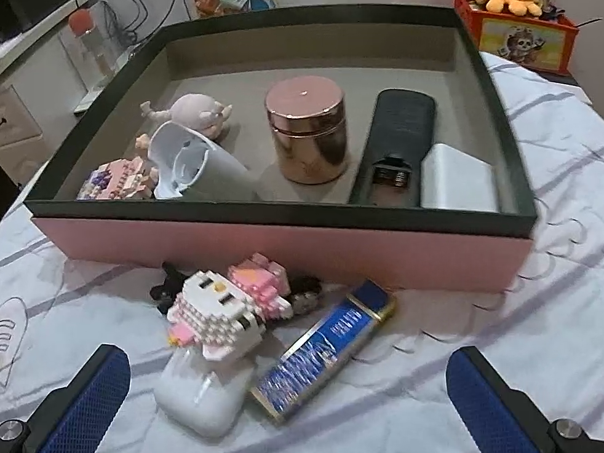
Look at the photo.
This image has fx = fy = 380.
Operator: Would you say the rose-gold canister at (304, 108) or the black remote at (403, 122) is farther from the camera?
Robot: The black remote.
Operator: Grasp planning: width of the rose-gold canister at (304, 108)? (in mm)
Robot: 40 mm.
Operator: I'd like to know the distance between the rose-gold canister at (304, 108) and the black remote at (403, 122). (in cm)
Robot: 7.6 cm.
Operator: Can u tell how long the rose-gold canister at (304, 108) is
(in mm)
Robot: 62 mm.
